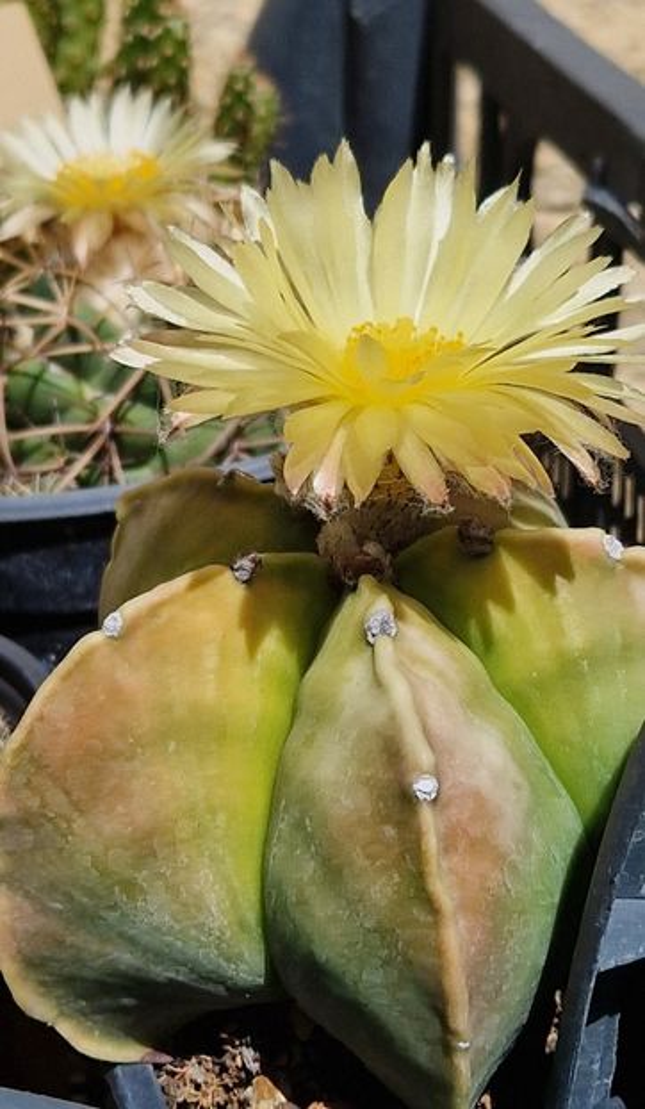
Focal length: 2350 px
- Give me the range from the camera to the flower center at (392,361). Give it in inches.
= 11.2
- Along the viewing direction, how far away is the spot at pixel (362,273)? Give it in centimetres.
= 29.6
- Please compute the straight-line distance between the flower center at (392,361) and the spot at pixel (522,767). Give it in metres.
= 0.051
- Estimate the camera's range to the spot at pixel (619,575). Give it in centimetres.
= 28.4
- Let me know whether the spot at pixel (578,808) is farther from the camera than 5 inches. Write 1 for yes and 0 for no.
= 1
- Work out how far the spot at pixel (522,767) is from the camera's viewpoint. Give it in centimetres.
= 27.7
